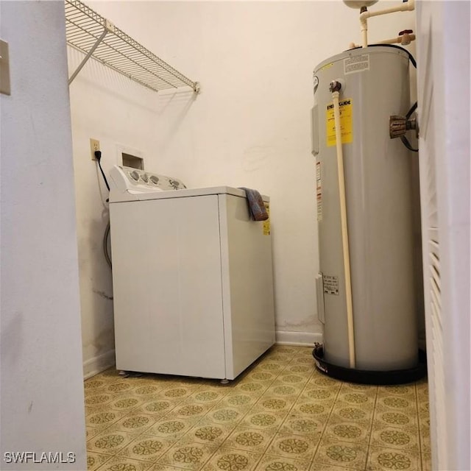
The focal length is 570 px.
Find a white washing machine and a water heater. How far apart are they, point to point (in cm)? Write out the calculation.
White washing machine: pixel (188, 277), depth: about 286.1 cm
Water heater: pixel (365, 219), depth: about 275.2 cm
Difference across the image: about 91.1 cm
Depth difference = 286.1 - 275.2 = 10.9 cm
Straight-line distance = sqrt(difference across the image^2 + depth difference^2) = sqrt(91.1^2 + 10.9^2) = 91.7 cm
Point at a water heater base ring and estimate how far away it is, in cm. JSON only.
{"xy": [369, 374], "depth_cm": 270.3}
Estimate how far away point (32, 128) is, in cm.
167.6
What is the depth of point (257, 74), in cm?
346.7
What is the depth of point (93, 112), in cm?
316.7
